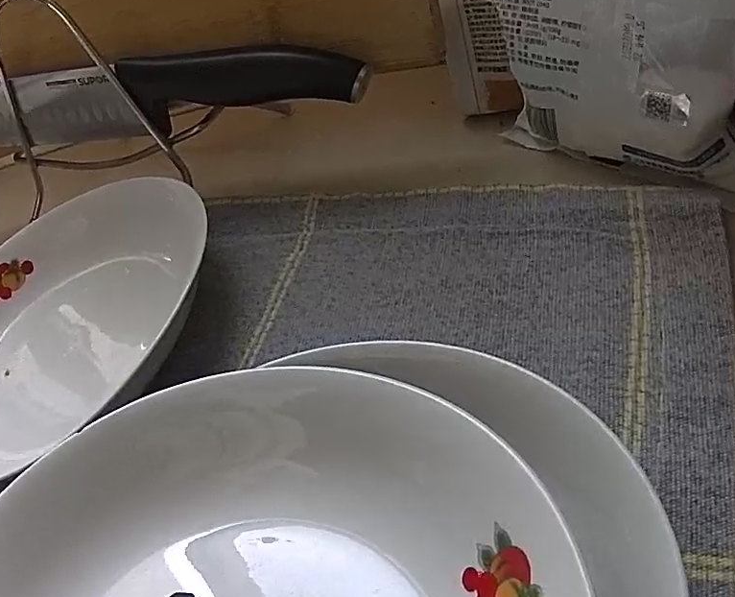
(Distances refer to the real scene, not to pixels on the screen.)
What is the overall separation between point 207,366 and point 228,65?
13.6 cm

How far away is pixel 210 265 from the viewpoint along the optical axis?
0.328 meters

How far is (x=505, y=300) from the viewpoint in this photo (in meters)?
0.254

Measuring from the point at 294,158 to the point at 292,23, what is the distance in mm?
82

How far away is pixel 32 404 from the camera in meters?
0.296

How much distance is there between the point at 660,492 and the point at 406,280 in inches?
5.16

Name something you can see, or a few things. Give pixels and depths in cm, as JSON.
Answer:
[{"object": "stained plate", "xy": [334, 556], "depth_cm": 16.0}, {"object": "grey mat", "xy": [459, 268], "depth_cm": 27.3}]

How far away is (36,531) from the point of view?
16.6cm

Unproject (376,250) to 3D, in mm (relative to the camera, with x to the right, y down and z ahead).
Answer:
(4, -20, 296)

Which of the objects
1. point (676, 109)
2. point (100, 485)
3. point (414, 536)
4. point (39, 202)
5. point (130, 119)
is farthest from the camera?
point (39, 202)

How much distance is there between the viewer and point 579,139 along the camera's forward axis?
11.39 inches

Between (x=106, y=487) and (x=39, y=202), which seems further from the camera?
(x=39, y=202)

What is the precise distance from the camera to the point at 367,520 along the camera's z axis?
0.528 feet

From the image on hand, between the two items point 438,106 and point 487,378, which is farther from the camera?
point 438,106

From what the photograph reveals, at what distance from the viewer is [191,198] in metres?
0.312

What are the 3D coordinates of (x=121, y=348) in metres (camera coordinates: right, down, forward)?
(-0.108, 0.019, 0.300)

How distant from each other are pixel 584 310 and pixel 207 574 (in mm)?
150

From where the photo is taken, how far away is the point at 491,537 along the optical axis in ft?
0.445
